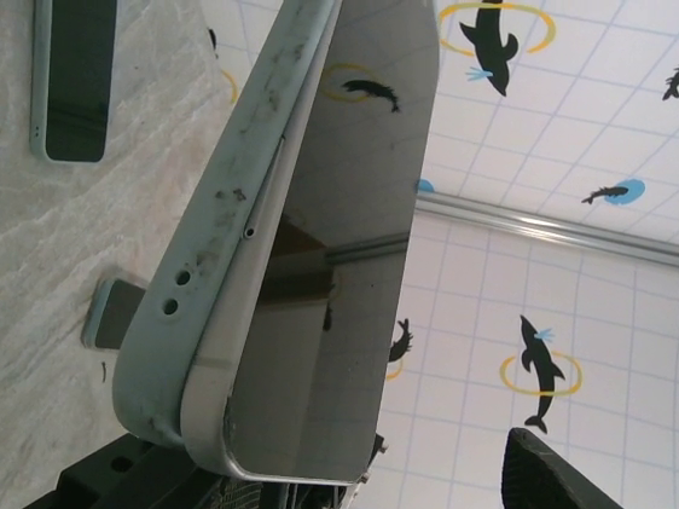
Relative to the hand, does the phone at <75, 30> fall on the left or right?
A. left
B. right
A.

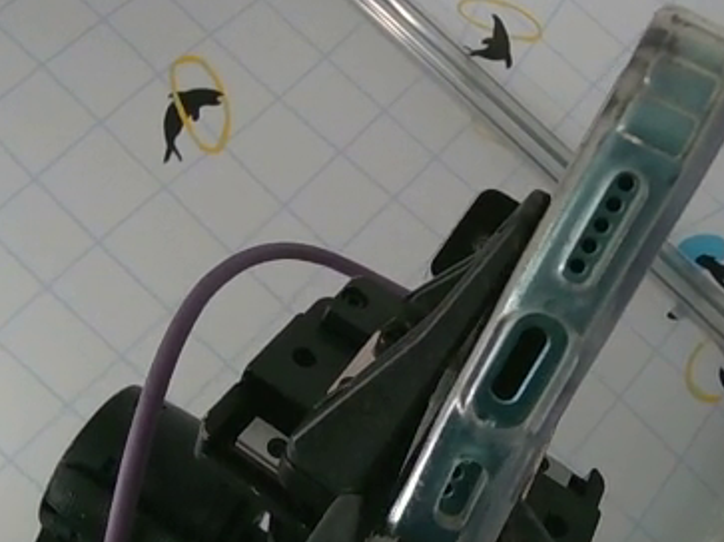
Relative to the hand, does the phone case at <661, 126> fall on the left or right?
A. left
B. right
B.

